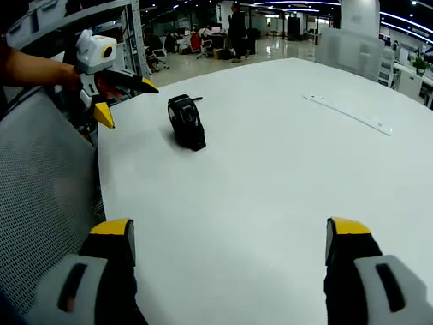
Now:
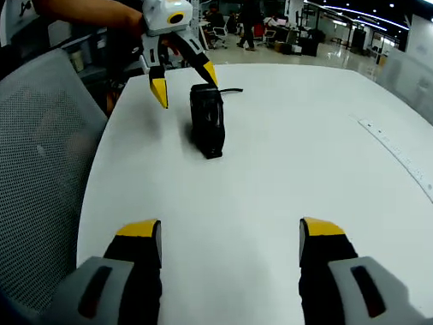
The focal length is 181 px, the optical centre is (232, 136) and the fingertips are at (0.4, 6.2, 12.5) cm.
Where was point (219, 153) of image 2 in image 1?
[203, 144]
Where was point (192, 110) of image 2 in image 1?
[171, 118]
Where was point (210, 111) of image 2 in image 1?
[189, 113]
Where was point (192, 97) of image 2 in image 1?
[170, 108]
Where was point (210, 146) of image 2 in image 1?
[195, 141]
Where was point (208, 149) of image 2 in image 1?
[194, 144]
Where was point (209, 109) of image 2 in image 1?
[188, 112]
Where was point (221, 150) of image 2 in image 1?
[204, 141]
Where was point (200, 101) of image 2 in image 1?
[180, 108]
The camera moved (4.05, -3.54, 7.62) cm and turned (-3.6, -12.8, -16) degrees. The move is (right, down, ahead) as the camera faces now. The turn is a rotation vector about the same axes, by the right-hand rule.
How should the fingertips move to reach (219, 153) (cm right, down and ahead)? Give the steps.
In image 1: (203, 144)
Lens distortion: small
Corrected for the turn = (203, 144) rotated by (3.6, 12.8, 16) degrees = (244, 130)
Parallax in x = 244 - 219 = 25 px
Pixels from centre = 244 - 232 = 12 px
Depth = (focal length * move right - pixels from centre * move ahead) / parallax = (181 * 4.05 - 12 * 7.62) / 25 = (733.05 - 91.44) / 25 = 641.61 / 25 = 25.7 cm
Right of the camera = (x - centre x) * depth / focal length = (219 - 232) * 25.7 / 181 = -1.8 cm
Down from the camera = (y - centre y) * depth / focal length = (153 - 136) * 25.7 / 181 = 2.4 cm
From the fingertips = (right, down, depth) - fingertips = (-1.8, 2.4, 25.7) - (0.4, 6.2, 12.5) = (-2.2, -3.8, 13.2) cm
Is that point where the fingertips would close? no
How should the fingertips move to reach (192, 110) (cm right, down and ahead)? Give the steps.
In image 1: (171, 118)
Lens distortion: small
Corrected for the turn = (171, 118) rotated by (3.6, 12.8, 16) degrees = (221, 97)
Parallax in x = 221 - 192 = 29 px
Pixels from centre = 221 - 232 = -11 px
Depth = (focal length * move right - pixels from centre * move ahead) / parallax = (181 * 4.05 - (-11) * 7.62) / 29 = (733.05 - (-83.82)) / 29 = 816.87 / 29 = 28.2 cm
Right of the camera ~ -6.4 cm
Down from the camera ~ -4.1 cm
From the fingertips = (right, down, depth) - fingertips = (-6.4, -4.1, 28.2) - (0.4, 6.2, 12.5) = (-6.8, -10.3, 15.7) cm
Is that point where the fingertips would close? no
